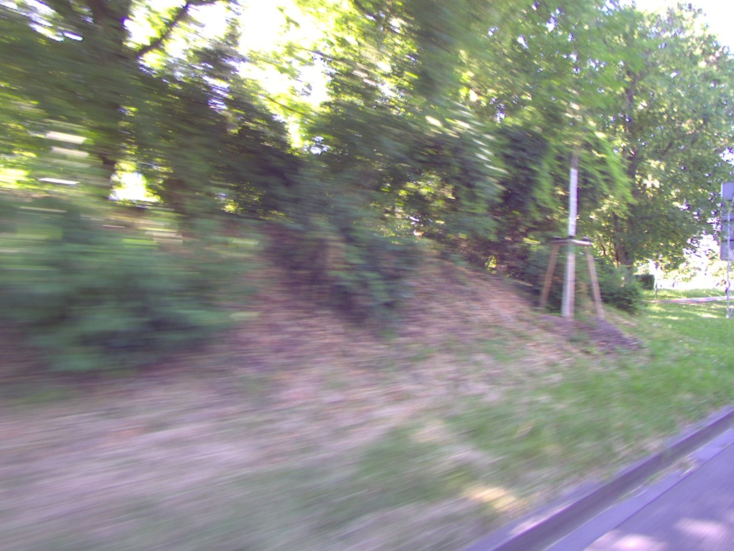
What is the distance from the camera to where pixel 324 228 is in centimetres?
554

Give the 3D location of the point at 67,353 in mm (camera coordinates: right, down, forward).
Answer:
(-1744, 437, 2959)

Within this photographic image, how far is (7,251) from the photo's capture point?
106 inches

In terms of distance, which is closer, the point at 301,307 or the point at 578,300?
the point at 301,307

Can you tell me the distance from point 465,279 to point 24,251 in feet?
20.5

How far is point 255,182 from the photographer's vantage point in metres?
7.39

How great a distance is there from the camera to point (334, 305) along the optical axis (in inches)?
220

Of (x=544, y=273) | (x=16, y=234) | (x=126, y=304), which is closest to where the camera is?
(x=16, y=234)

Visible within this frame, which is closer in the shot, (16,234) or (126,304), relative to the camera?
(16,234)

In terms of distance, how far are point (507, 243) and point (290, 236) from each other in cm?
731

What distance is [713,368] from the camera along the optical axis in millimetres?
6797

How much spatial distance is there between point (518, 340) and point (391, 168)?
3677mm

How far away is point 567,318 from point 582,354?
1.32 m

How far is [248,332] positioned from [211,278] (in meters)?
0.77

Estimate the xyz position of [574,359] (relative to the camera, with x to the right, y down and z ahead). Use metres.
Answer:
(2.56, 1.00, 6.44)

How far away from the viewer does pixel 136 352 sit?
3.68 metres

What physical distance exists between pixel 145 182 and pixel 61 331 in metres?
3.58

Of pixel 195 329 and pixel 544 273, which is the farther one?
pixel 544 273

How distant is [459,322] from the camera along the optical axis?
633 centimetres

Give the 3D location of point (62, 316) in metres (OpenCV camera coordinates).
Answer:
(-1.91, 0.24, 3.19)

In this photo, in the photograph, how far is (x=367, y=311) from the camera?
5508mm

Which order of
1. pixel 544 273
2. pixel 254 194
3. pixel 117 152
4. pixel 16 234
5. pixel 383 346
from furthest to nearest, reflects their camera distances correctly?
1. pixel 544 273
2. pixel 254 194
3. pixel 117 152
4. pixel 383 346
5. pixel 16 234

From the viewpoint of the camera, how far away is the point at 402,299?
20.2ft
